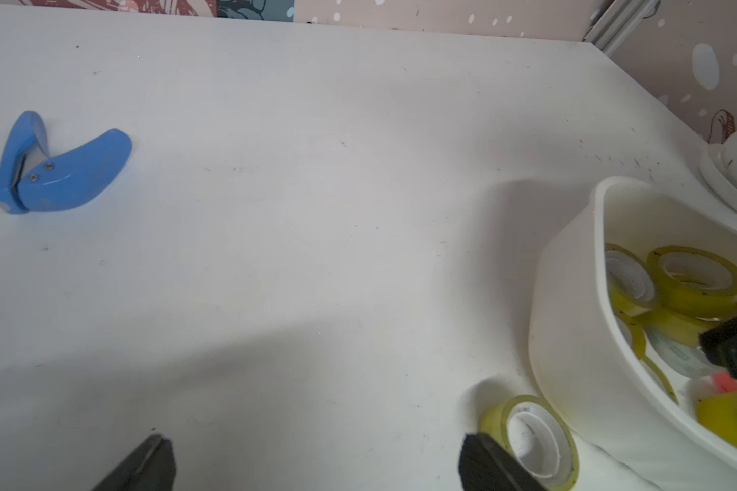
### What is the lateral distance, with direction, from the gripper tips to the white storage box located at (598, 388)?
Right by 135mm.

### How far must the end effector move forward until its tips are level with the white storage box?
58mm.

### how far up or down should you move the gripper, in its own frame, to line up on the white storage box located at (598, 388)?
Down by 41mm.

